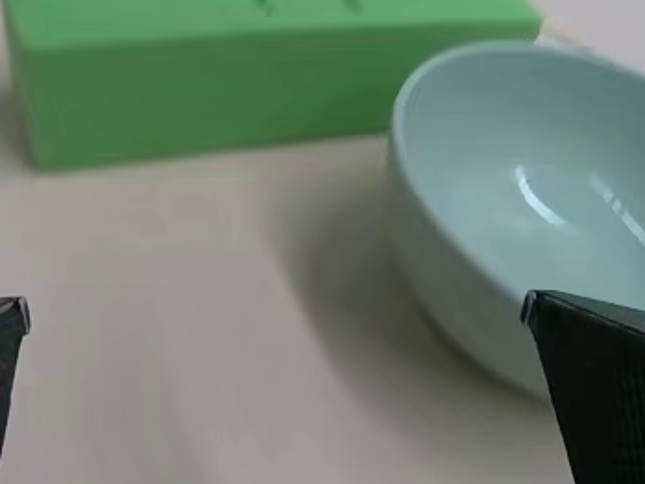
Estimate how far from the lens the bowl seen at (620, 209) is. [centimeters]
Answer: 27.2 centimeters.
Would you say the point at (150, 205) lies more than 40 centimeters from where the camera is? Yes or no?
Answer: No.
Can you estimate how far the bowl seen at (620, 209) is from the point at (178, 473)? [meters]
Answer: 0.183 meters.
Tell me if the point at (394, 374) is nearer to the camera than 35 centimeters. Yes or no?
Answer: Yes.
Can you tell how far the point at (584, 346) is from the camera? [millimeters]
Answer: 91 millimeters.
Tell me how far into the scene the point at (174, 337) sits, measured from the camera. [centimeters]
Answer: 20.8 centimeters.
